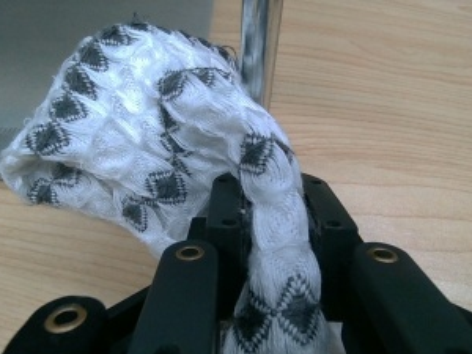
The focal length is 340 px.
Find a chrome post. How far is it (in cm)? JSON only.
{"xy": [260, 40], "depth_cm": 9.9}
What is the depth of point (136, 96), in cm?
9.4
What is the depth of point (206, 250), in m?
0.07
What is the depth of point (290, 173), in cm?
8.6
